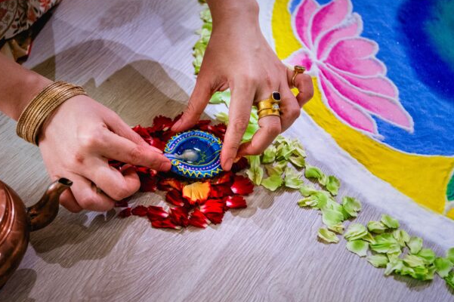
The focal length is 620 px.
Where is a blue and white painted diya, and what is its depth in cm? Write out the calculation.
Position in the image: (195, 154)
Endpoints: (165, 147), (218, 160)
Span in the image = sqrt((218 - 165)**2 + (160 - 147)**2) = 55 px
Actual span ~ 6.6 cm
Depth = focal length * actual span / span in the image = 620 * 6.6 / 55 = 74.4 cm
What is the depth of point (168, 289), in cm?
67.8
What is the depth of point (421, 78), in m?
0.88
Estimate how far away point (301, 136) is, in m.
0.81
